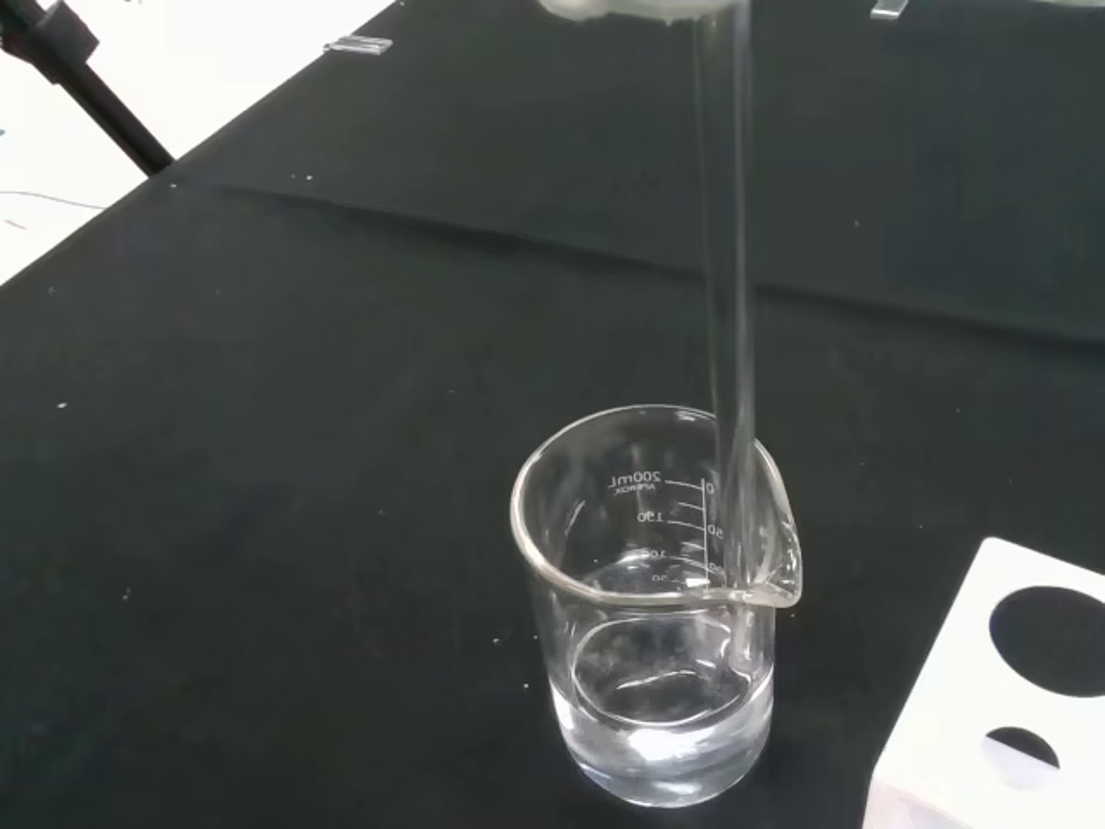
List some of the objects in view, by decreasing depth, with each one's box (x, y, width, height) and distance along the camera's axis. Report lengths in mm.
1. clear glass beaker: [511, 406, 290, 401], 280 mm
2. white rack with holes: [865, 539, 240, 290], 214 mm

